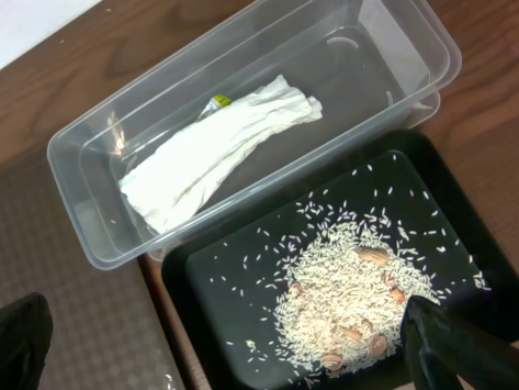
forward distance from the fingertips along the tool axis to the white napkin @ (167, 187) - 9.8 inches
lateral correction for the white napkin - left
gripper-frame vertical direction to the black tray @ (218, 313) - down
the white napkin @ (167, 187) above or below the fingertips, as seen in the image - above
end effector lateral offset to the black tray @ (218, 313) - 0.2 inches to the left
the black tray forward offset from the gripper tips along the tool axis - 8.3 inches
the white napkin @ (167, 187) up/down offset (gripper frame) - 2.6 inches down
